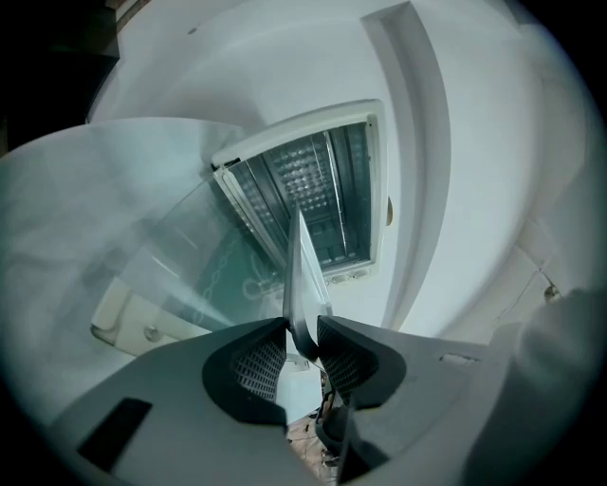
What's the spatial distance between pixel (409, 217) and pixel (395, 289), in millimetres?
roughly 644 millimetres

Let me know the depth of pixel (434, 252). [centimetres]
roughly 63.2 centimetres

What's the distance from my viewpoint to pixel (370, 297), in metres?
roughly 1.072 metres

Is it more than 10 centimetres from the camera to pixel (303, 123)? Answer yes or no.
yes

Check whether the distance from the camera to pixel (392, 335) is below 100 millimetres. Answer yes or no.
yes

